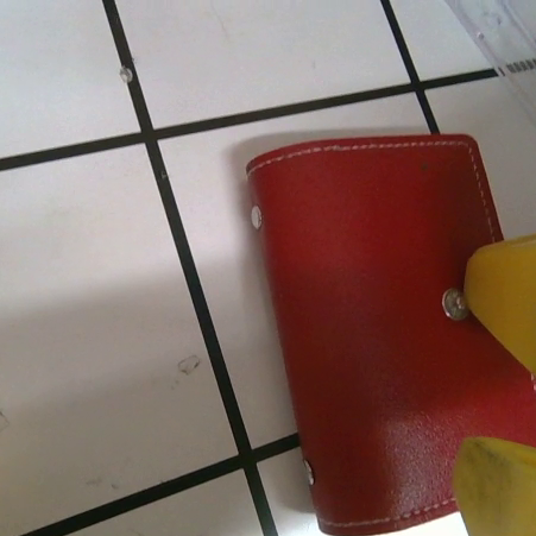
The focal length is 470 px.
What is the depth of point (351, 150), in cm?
13.7
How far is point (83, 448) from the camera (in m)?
0.12
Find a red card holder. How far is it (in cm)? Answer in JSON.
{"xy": [373, 225], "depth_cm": 13.5}
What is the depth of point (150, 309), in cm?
13.4
